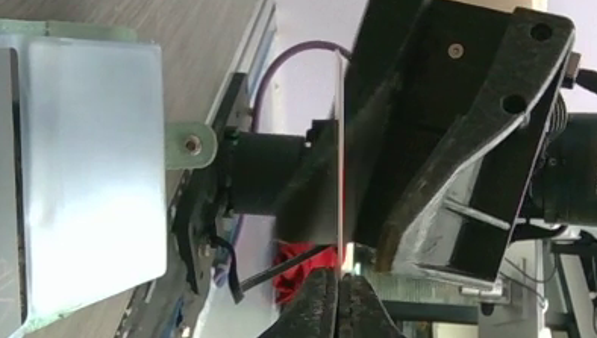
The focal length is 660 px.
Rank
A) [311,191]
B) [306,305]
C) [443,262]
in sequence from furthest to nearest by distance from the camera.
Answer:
[443,262], [311,191], [306,305]

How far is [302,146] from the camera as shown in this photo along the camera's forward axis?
0.486m

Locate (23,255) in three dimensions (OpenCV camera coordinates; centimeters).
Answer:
(-8.4, 2.7, 20.7)

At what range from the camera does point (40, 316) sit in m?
0.219

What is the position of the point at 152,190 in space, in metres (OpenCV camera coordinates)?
(-0.056, 0.009, 0.258)

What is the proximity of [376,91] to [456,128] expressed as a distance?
0.032 meters

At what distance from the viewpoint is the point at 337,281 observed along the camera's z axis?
0.133 metres

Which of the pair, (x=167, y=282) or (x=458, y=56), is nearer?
(x=458, y=56)

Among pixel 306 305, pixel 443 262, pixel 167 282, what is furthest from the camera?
pixel 167 282

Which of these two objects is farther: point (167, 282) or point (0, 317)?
point (167, 282)

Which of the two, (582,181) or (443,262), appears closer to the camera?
(443,262)

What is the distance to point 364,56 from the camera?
233 mm

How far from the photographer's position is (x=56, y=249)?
22.2cm

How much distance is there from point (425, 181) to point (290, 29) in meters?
0.596

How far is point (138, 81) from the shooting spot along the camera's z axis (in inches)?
9.77

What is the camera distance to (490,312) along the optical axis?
40.94 inches

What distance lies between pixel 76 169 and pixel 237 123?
314 millimetres

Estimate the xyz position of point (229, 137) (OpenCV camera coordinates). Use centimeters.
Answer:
(-4.9, -2.3, 48.8)

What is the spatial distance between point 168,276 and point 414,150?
0.716 ft

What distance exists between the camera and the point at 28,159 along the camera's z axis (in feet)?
0.677

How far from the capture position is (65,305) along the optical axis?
9.00 inches

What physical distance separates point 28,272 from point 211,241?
0.244m

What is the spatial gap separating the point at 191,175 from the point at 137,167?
7.59 inches
